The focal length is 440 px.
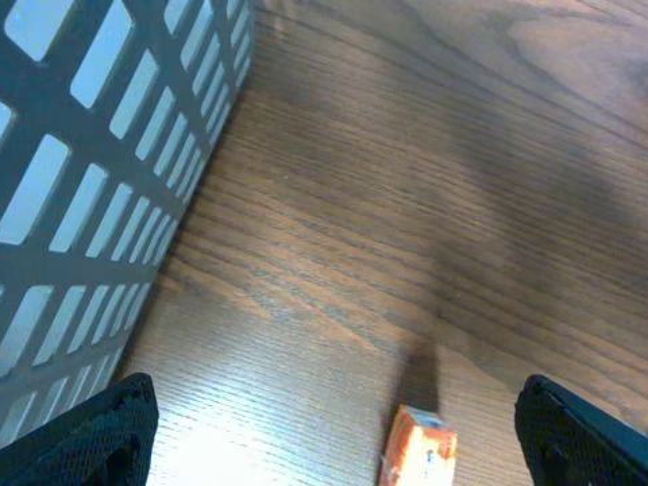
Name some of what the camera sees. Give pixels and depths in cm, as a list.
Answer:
- orange box (419, 450): 22.7 cm

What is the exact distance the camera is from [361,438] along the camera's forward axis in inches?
10.90

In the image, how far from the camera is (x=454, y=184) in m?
0.301

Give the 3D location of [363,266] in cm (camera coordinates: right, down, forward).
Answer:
(2.6, 1.6, 29.0)

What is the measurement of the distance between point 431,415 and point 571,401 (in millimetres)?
205

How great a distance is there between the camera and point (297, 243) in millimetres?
290

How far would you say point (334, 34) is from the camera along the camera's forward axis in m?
0.310

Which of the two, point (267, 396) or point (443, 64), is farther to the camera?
point (443, 64)

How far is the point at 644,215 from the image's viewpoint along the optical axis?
0.304m

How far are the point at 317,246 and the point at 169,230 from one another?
94 millimetres

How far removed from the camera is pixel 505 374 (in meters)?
0.286

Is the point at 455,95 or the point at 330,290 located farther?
the point at 455,95

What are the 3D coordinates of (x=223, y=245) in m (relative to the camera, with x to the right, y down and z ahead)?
(-0.065, 0.001, 0.288)

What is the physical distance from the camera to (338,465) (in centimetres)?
27.4

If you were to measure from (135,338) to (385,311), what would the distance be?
0.160 metres

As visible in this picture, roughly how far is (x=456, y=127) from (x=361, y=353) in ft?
0.554

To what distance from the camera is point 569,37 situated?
31.9 centimetres
